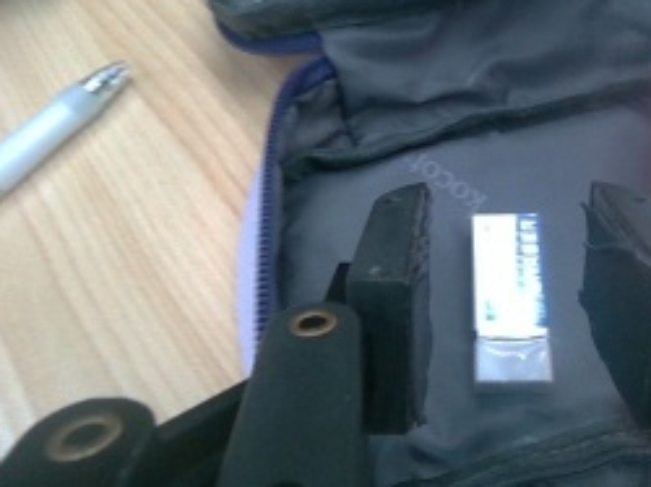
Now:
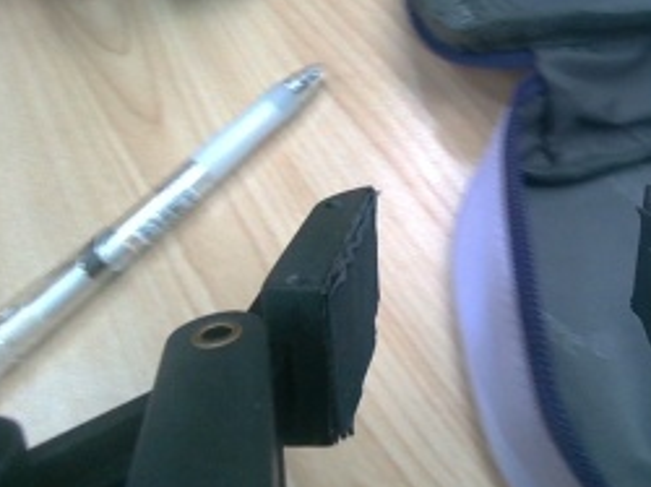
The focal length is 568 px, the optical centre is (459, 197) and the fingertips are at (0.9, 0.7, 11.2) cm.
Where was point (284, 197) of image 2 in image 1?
[80, 201]
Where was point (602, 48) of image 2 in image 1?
[392, 26]
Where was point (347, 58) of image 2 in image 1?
[159, 55]
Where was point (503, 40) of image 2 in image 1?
[286, 24]
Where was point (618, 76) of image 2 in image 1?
[415, 54]
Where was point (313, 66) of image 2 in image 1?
[116, 64]
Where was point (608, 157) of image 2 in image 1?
[405, 136]
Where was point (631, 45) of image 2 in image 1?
[422, 22]
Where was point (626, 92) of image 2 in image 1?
[425, 70]
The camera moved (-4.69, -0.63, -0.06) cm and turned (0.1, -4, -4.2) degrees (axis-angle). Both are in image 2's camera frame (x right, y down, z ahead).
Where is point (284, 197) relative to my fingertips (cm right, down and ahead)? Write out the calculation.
In image 1: (80, 201)
Lens distortion: small
Without the rotation = (80, 201) rotated by (-0.1, 4, 4.2) degrees = (135, 177)
Disparity in x = 135 - 284 = -149 px
Pixels from centre = 135 - 459 = -324 px
Depth = (focal length × move right - pixels from centre × move ahead) / disparity = (568 × (-4.69) - (-324) × (-0.06)) / (-149) = (-2663.92 - 19.44) / (-149) = -2683.36 / (-149) = 18.0 cm
Right of the camera = (x - centre x) × depth / focal length = (284 - 459) × 18.0 / 568 = -5.5 cm
Down from the camera = (y - centre y) × depth / focal length = (197 - 197) × 18.0 / 568 = 0.0 cm
From the fingertips = (right, down, depth) - fingertips = (-5.5, 0.0, 18.0) - (0.9, 0.7, 11.2) = (-6.4, -0.7, 6.8) cm
If I closed now, would that point be between the fingertips? no
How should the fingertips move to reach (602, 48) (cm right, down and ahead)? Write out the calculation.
In image 1: (392, 26)
Lens distortion: small
Without the rotation = (392, 26) rotated by (-0.1, 4, 4.2) degrees = (444, 25)
Disparity in x = 444 - 602 = -158 px
Pixels from centre = 444 - 459 = -15 px
Depth = (focal length × move right - pixels from centre × move ahead) / disparity = (568 × (-4.69) - (-15) × (-0.06)) / (-158) = (-2663.92 - 0.9) / (-158) = -2664.82 / (-158) = 16.9 cm
Right of the camera = (x - centre x) × depth / focal length = (602 - 459) × 16.9 / 568 = 4.3 cm
Down from the camera = (y - centre y) × depth / focal length = (48 - 197) × 16.9 / 568 = -4.4 cm
From the fingertips = (right, down, depth) - fingertips = (4.3, -4.4, 16.9) - (0.9, 0.7, 11.2) = (3.4, -5.1, 5.7) cm
If I closed now, would that point be between the fingertips? no
